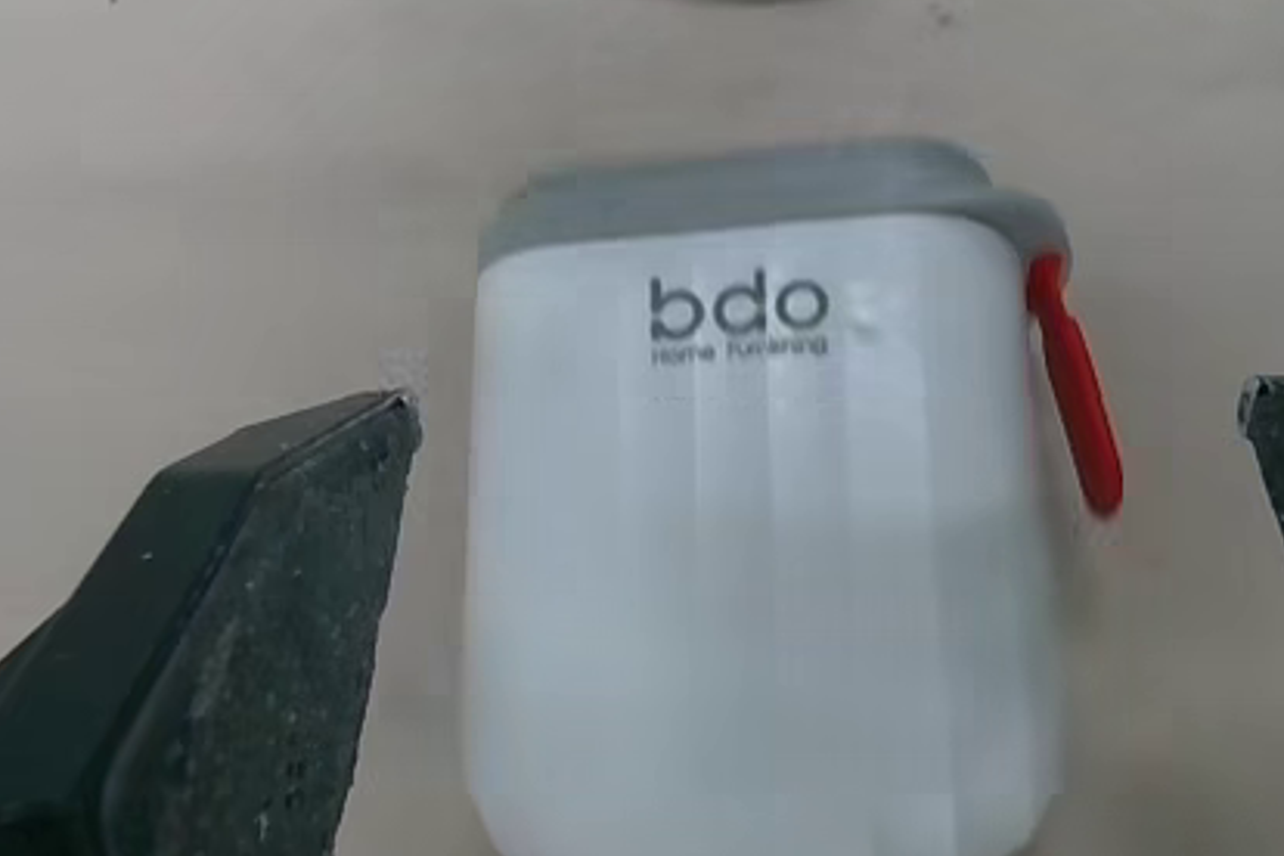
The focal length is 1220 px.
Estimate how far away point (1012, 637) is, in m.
0.118
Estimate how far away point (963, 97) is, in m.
0.183
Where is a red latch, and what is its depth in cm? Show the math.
Location: (1068, 361)
Edges: (1039, 260), (1111, 513)
Span in the image = sqrt((1111 - 1039)^2 + (513 - 260)^2) = 263 px
Physical span ≈ 3.0 cm
Distance = focal length * physical span / span in the image = 1220 * 3.0 / 263 = 13.9 cm
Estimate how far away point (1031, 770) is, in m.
0.116
